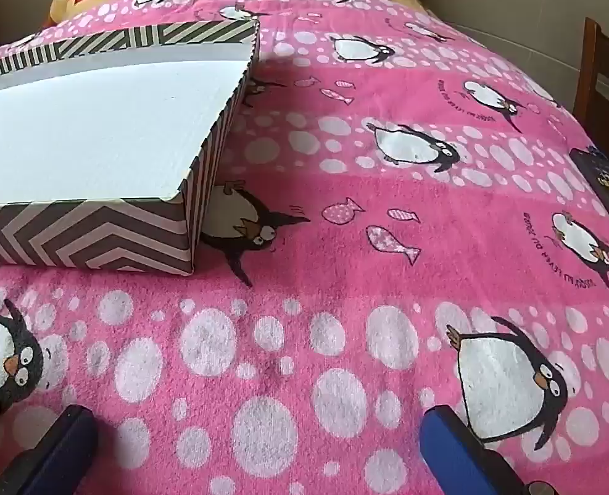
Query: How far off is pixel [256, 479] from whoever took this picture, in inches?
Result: 3.4 in
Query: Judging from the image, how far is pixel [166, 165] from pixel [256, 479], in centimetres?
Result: 14.8 cm
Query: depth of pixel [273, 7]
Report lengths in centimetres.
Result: 33.9 cm
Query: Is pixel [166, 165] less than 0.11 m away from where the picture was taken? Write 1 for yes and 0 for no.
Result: 0
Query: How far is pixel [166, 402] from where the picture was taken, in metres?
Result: 0.100 m
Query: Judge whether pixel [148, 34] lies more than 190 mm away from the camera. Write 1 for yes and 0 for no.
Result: 1
